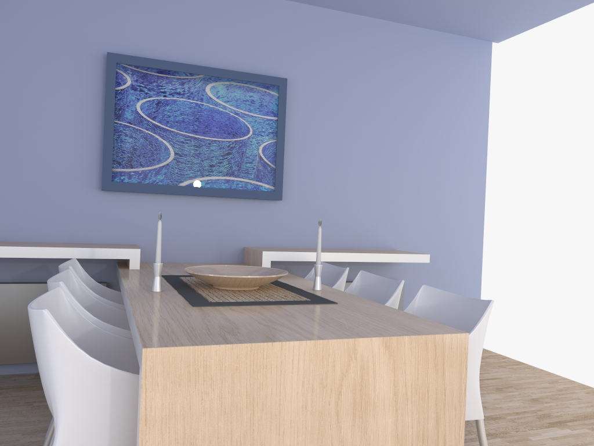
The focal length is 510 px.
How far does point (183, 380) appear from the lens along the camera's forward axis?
1324mm

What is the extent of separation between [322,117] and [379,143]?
54 centimetres

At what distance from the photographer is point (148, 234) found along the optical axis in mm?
3542

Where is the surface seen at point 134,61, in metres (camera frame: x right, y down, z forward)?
(-1.08, -1.07, 3.42)

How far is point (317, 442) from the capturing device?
57.6 inches

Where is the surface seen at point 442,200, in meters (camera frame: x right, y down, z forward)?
(1.25, -0.20, 4.40)

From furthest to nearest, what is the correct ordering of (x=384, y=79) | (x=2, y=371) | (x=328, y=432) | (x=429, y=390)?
(x=384, y=79)
(x=2, y=371)
(x=429, y=390)
(x=328, y=432)

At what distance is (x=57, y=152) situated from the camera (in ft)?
10.9

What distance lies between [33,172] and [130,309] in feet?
6.39

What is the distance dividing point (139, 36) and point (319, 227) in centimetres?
201

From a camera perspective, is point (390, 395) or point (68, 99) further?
point (68, 99)

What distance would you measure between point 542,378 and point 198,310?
2892mm

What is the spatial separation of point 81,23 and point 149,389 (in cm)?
289

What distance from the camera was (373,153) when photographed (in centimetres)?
415

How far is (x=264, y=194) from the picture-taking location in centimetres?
376

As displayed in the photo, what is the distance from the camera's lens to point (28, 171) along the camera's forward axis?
3272mm

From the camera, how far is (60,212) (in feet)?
11.0

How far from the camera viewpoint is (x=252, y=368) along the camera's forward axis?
139 cm

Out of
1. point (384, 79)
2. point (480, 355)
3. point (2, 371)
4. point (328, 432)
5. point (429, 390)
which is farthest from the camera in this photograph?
point (384, 79)

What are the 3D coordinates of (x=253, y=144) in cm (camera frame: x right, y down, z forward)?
(-32, -57, 372)

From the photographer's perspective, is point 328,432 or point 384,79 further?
point 384,79

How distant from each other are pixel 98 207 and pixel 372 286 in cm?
190

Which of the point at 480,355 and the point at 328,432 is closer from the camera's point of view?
the point at 328,432
